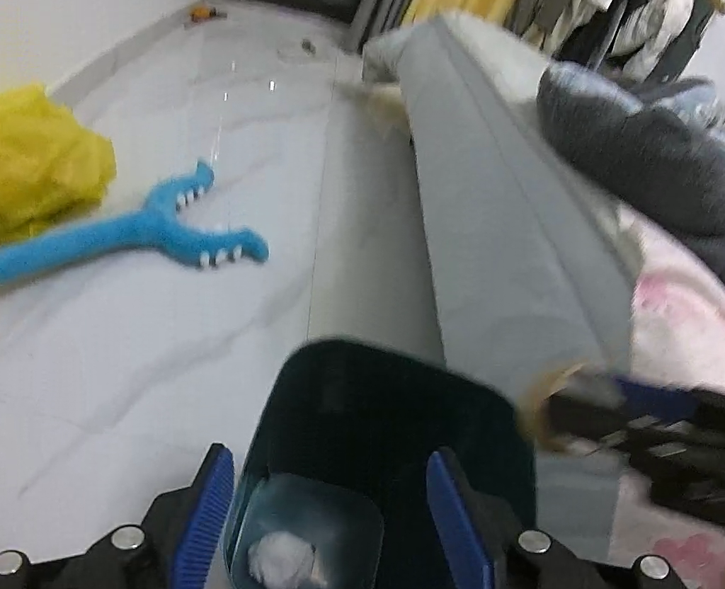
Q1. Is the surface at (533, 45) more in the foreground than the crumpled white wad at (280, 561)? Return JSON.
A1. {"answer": false}

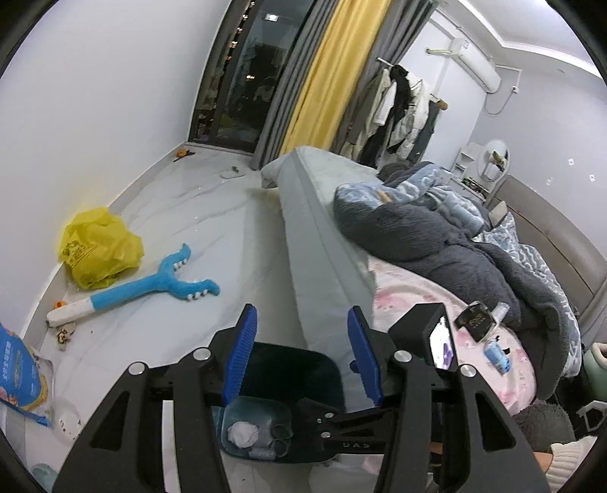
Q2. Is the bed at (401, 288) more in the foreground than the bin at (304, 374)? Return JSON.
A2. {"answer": true}

